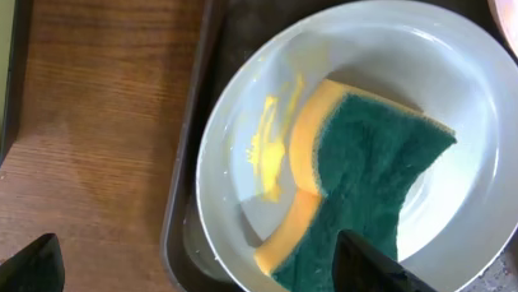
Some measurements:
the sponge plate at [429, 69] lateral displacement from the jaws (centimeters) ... right: 12.9
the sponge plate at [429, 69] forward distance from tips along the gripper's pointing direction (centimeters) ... 14.7
